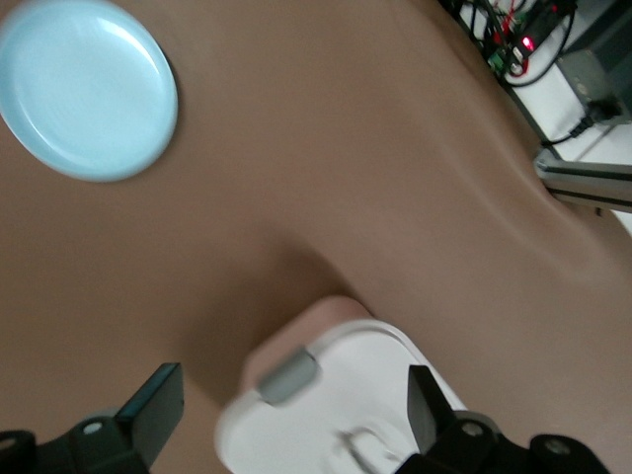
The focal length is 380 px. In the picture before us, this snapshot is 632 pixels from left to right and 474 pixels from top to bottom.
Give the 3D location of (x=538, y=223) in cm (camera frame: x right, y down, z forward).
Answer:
(32.1, -2.6, 55.7)

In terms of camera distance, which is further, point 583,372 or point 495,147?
point 583,372

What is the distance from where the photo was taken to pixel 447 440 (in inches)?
3.95

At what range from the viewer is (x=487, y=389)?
0.618 meters

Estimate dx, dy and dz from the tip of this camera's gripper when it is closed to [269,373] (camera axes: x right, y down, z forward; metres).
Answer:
(-0.040, 0.071, 0.219)

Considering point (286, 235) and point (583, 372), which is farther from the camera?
point (583, 372)

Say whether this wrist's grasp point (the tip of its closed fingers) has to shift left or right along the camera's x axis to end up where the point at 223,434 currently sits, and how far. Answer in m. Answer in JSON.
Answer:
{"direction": "left", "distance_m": 0.089}

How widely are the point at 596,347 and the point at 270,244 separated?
0.568m

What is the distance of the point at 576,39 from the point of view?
463 mm

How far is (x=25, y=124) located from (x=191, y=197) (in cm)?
19.1

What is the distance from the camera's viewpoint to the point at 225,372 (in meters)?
0.540

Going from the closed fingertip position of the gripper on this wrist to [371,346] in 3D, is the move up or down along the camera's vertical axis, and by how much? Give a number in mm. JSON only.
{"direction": "down", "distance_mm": 44}

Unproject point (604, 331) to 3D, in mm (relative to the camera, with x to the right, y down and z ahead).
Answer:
(471, 148, 625)

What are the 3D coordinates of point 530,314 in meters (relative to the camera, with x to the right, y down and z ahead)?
(0.331, 0.115, 0.594)

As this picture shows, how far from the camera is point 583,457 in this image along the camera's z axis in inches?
3.66

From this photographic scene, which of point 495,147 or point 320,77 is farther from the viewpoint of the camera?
point 495,147

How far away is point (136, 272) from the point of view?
48.7 cm

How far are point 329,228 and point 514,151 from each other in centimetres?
27.8

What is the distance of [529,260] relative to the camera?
0.570 metres

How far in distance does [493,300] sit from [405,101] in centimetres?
32.3

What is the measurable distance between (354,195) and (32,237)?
15.72 inches

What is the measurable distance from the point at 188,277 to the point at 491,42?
0.487 m

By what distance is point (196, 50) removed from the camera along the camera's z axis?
0.436 m

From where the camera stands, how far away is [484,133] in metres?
0.511

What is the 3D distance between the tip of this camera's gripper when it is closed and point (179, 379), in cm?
4.8

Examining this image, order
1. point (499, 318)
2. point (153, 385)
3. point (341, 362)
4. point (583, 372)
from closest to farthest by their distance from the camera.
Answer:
point (153, 385) < point (341, 362) < point (499, 318) < point (583, 372)

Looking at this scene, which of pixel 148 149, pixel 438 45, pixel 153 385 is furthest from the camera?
pixel 438 45
